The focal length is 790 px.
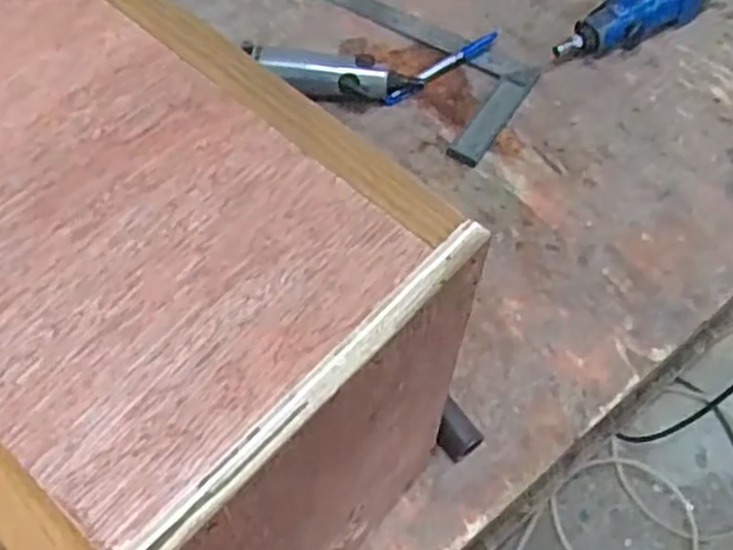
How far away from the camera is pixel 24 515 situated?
259mm

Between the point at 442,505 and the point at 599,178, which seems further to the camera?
the point at 599,178

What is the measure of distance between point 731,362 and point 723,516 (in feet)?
0.829

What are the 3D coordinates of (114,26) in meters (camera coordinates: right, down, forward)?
(-0.115, -0.114, 0.365)

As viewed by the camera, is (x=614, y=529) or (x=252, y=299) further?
(x=614, y=529)

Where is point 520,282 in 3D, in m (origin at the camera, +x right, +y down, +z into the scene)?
(0.128, 0.006, 0.661)

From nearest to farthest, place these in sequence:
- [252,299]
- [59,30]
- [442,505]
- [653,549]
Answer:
[252,299] → [59,30] → [442,505] → [653,549]

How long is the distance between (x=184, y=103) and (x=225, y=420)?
0.145 m

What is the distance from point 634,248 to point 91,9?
480mm

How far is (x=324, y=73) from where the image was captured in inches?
28.67

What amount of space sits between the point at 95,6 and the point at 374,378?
0.219m

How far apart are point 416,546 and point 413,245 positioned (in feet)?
1.050

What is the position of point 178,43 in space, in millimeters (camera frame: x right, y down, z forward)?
(-85, -104, 359)

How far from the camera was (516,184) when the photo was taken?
70.6cm

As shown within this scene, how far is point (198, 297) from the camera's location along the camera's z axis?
0.296 metres

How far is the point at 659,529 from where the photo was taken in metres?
1.274

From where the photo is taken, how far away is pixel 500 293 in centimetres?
65.5

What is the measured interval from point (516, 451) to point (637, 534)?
805 millimetres

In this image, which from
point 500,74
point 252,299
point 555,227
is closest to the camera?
point 252,299

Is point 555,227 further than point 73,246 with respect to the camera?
Yes

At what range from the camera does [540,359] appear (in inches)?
24.70

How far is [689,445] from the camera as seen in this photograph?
4.386ft

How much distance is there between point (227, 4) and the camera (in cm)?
81.8
